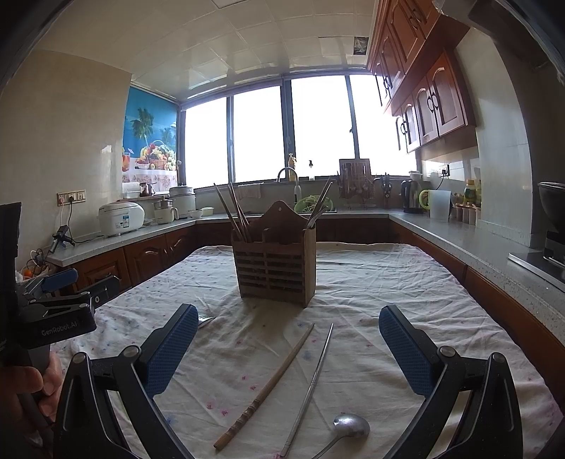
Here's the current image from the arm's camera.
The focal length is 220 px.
Of the spot at 148,144 and the spot at 403,135, which is a longer way from the camera? The spot at 148,144.
Is the spot at 423,284 located more distant from the camera compared to the spot at 409,73? Write 1 for yes and 0 for no. 0
How far is the spot at 275,167 away from the spot at 364,130? 99 cm.
Can you measure the spot at 423,284 to the spot at 312,221? 28 cm.
What's the range from the camera to the spot at 364,130? 187 cm.
In terms of distance to the camera, which is greater: the spot at 312,221 or the spot at 275,167? The spot at 275,167.
Find the real distance, not the image one, between the spot at 403,135 and the spot at 148,144. 244 cm.
